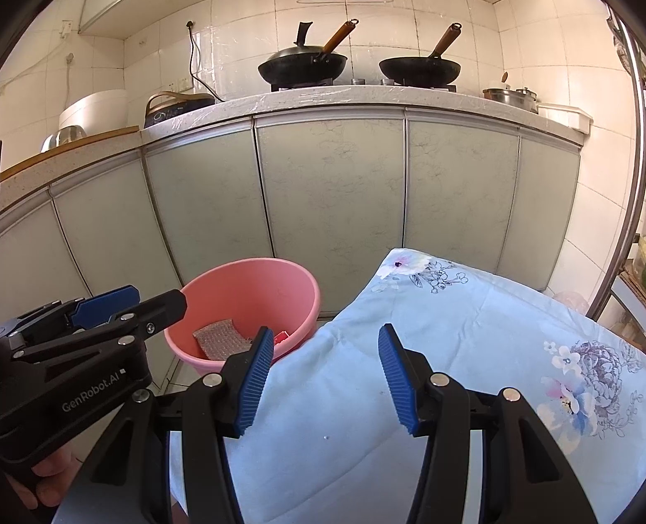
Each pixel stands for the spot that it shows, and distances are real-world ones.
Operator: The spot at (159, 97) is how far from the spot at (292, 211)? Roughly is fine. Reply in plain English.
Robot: The distance from the spot at (292, 211) to the spot at (159, 97) is 67 cm.
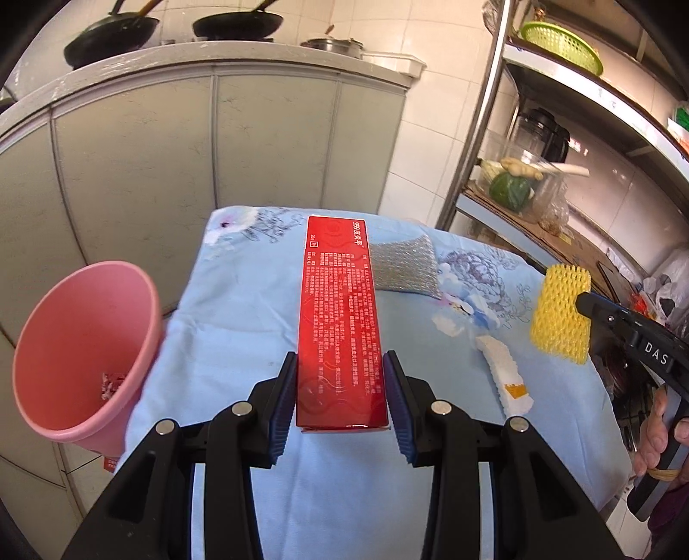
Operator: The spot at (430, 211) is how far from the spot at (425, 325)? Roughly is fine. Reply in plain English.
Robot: The distance from the spot at (425, 325) to the spot at (430, 211) is 93 cm.
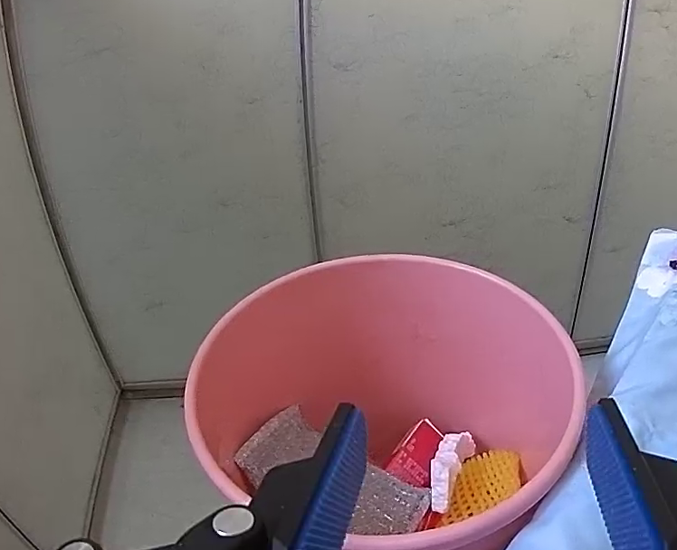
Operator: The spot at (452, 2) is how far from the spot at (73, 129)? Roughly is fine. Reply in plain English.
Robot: The distance from the spot at (73, 129) to the spot at (452, 2) is 49 cm.
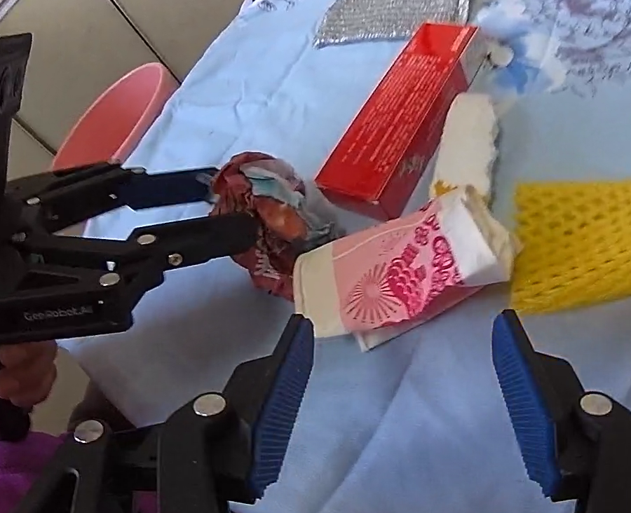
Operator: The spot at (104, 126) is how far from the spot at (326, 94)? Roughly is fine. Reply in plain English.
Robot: The distance from the spot at (326, 94) to the spot at (104, 126) is 41 cm.
